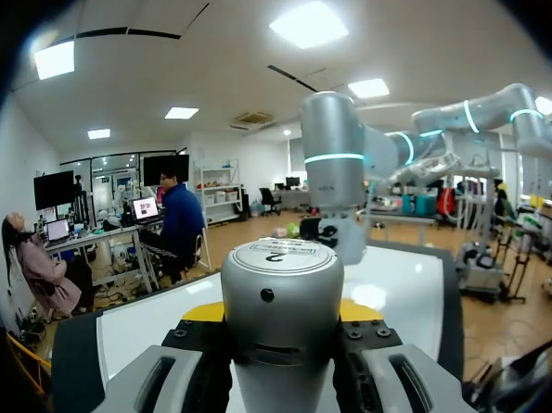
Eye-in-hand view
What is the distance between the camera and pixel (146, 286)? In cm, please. 163
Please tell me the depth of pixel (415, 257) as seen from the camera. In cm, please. 54
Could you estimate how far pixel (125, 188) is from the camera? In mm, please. 2322
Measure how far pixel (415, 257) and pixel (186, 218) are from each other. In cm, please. 158
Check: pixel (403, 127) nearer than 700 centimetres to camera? yep
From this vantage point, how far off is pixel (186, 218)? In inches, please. 60
